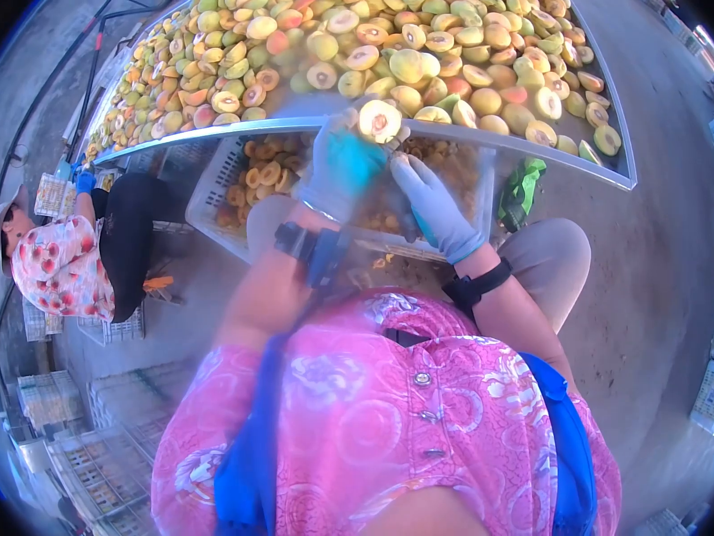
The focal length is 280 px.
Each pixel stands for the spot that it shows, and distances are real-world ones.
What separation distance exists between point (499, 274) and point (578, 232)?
15.3 centimetres

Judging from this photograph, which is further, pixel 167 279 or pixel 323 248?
pixel 167 279

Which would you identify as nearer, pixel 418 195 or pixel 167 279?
pixel 418 195

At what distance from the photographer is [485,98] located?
0.376 meters

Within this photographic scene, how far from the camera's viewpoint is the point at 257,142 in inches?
31.16

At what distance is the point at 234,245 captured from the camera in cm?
65.5

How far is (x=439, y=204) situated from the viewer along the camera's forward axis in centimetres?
30.6

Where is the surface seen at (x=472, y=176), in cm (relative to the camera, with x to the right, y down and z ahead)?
(29.1, -23.3, 62.2)

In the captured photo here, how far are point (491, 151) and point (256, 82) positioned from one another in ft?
1.798

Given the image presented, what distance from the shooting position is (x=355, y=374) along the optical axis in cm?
19.6

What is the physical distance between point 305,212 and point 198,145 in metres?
0.979

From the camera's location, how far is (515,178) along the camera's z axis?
0.513 m

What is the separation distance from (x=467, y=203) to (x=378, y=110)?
377 millimetres

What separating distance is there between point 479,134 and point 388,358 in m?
0.362

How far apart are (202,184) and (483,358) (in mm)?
820

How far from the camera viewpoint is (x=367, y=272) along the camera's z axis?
2.622ft

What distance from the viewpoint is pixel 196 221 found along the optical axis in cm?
70.7

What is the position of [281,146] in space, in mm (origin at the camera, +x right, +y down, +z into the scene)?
(-226, -364, 745)

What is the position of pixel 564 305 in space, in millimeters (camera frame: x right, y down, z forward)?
(298, 53, 309)

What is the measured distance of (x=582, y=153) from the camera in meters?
0.323
